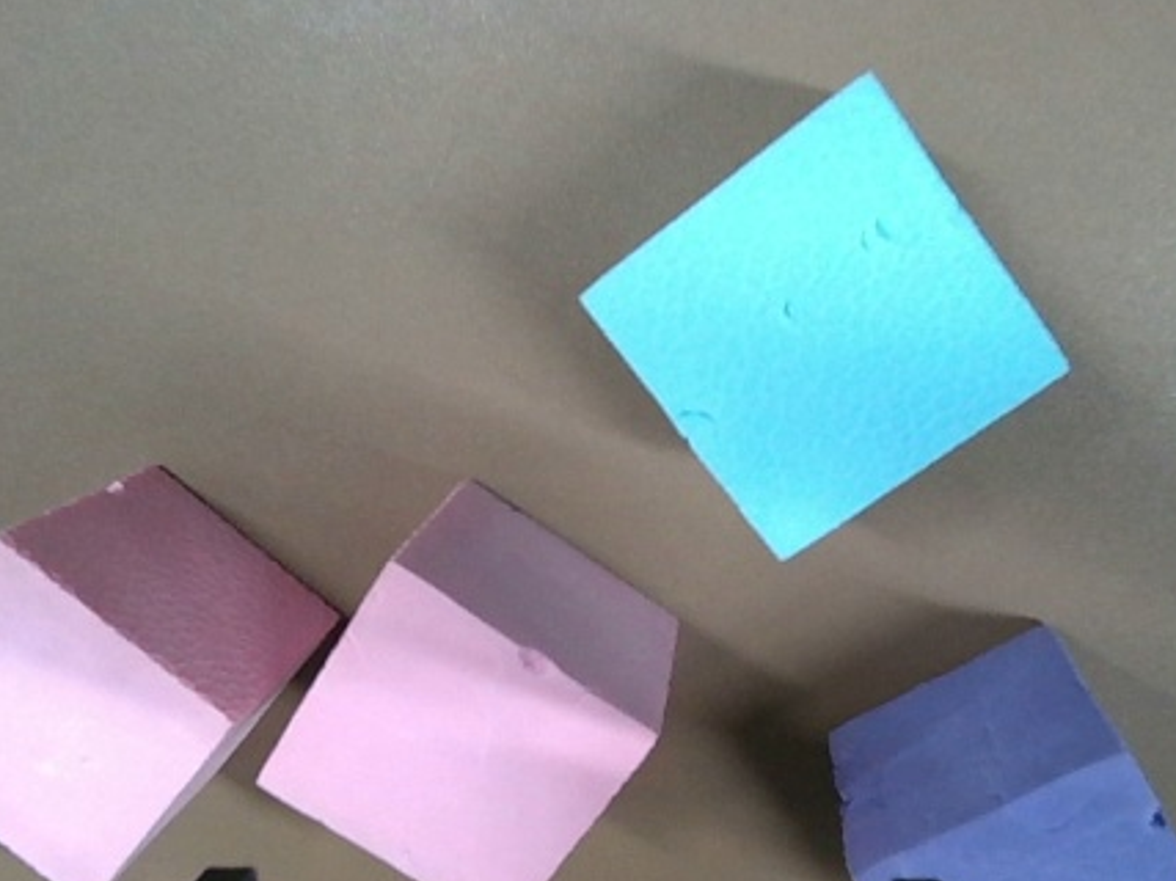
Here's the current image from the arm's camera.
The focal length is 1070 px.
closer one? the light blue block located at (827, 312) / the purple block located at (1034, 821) the light blue block
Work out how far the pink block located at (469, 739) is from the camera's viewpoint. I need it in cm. 21.0 cm
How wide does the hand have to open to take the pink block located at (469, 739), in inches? 2.4 in
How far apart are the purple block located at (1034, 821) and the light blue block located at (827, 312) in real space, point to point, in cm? 10.9 cm
